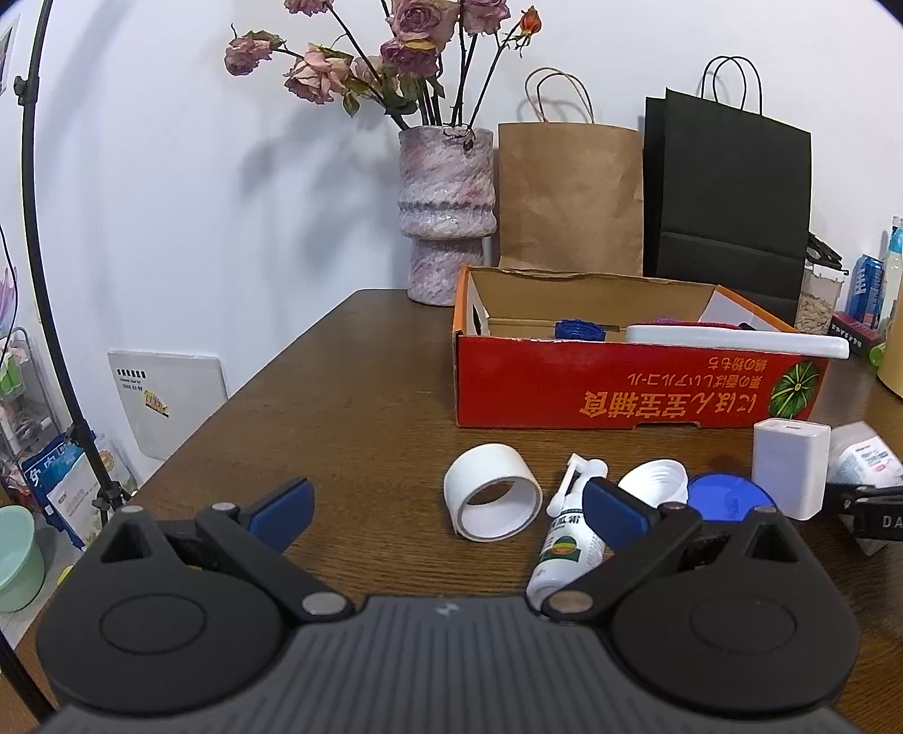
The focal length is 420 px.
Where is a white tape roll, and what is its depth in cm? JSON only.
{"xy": [487, 464], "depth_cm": 19.3}
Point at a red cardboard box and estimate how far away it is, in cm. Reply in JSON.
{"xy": [518, 375], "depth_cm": 27.5}
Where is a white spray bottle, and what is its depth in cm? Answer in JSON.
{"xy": [571, 549], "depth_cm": 16.2}
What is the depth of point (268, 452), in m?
0.27
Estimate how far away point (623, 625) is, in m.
0.05
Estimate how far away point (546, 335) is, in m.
0.46
